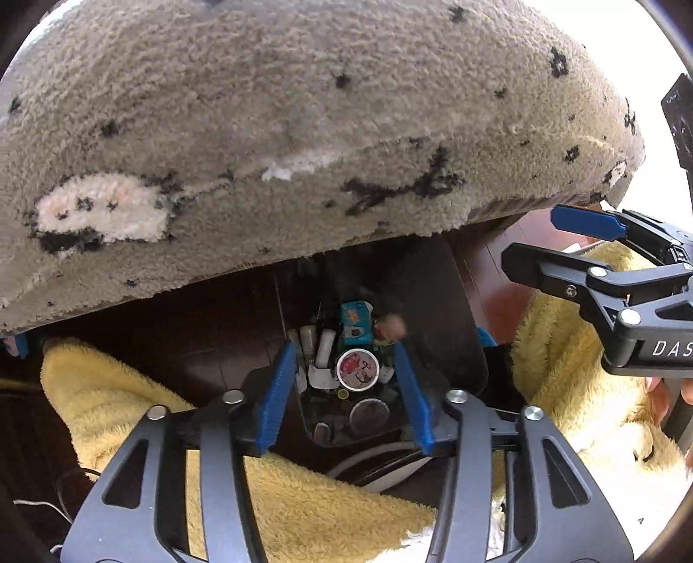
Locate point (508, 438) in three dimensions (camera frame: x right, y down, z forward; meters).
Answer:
(0.047, 0.047, 0.058)

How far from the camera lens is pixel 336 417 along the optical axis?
365 millimetres

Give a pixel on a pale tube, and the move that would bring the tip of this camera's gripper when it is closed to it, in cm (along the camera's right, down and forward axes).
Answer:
(326,347), offset (-3.2, 6.7, 26.0)

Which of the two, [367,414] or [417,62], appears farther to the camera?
[367,414]

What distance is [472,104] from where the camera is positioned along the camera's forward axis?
114 mm

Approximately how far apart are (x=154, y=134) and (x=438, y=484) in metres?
0.346

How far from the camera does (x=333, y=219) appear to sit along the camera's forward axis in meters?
0.182

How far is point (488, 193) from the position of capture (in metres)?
0.204

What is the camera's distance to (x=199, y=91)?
2.71 inches

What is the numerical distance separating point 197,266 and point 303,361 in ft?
0.878

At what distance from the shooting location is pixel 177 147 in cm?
8.5

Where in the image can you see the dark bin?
(438, 329)

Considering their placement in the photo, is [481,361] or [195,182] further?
[481,361]

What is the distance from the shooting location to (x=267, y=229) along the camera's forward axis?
0.161m

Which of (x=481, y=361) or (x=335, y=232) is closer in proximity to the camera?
(x=335, y=232)

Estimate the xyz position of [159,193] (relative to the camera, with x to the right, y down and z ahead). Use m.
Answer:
(-0.090, -0.040, 0.099)

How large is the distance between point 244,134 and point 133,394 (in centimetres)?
33.6

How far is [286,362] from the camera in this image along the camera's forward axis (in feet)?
0.330

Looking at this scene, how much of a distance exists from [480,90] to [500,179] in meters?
0.104

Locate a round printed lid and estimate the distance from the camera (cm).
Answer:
(357, 369), 38.6 cm

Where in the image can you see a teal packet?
[356,323]

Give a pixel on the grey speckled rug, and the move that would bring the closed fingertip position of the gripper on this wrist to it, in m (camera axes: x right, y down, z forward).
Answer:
[282,143], offset (-0.029, -0.096, -0.024)
